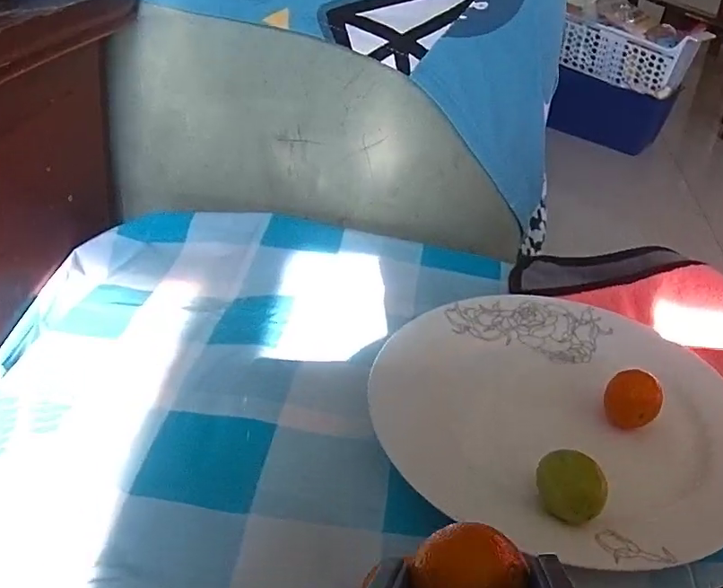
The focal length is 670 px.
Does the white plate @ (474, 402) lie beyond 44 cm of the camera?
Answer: No.
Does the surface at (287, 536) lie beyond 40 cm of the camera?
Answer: No.
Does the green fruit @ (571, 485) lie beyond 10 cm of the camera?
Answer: Yes.
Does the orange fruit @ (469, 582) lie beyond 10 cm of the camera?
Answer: Yes.
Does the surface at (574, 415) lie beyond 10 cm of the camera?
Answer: Yes.
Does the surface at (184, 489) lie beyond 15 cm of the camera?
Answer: Yes.
